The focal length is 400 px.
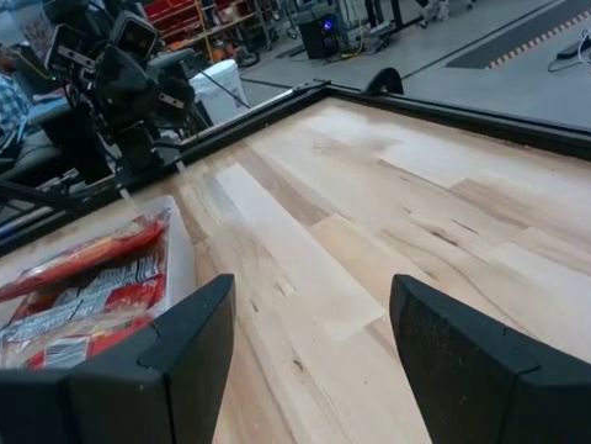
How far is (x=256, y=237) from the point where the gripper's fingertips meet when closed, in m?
0.29

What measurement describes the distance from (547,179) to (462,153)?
0.09 m

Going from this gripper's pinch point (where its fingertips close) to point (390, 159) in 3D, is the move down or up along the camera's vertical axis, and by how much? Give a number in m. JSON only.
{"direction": "up", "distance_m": 0.089}

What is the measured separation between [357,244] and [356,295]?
6.1cm

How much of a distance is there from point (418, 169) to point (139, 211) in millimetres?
374

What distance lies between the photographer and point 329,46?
3.73m

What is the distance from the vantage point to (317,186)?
452 millimetres

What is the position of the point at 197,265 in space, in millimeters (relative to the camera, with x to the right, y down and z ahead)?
(-98, 43, 393)

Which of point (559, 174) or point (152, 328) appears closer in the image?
point (152, 328)

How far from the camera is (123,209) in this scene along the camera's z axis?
58.6cm

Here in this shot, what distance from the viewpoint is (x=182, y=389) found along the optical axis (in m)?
0.06

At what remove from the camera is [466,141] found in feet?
1.45

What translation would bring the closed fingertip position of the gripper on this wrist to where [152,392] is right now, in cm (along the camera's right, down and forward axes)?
(-2.4, 0.4, -5.8)

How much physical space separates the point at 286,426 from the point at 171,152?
0.54 meters

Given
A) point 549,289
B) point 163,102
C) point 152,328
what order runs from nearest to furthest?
1. point 152,328
2. point 549,289
3. point 163,102

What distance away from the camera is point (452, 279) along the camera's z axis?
11.18 inches

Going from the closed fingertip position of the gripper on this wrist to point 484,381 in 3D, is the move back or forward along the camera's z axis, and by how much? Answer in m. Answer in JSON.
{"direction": "back", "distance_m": 0.042}

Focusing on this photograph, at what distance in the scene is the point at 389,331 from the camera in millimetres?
264

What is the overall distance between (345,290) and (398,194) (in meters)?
0.13

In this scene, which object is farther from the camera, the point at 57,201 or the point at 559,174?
the point at 57,201

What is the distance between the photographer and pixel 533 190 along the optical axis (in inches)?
13.35

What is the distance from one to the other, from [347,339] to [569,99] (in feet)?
7.29

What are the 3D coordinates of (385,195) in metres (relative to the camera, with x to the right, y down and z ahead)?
(0.088, -0.026, 0.399)

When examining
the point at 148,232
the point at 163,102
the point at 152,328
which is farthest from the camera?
the point at 163,102

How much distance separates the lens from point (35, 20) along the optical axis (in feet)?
1.53

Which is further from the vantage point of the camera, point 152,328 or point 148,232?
point 148,232

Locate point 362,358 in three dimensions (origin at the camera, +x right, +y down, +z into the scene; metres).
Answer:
(0.042, 0.085, 0.253)
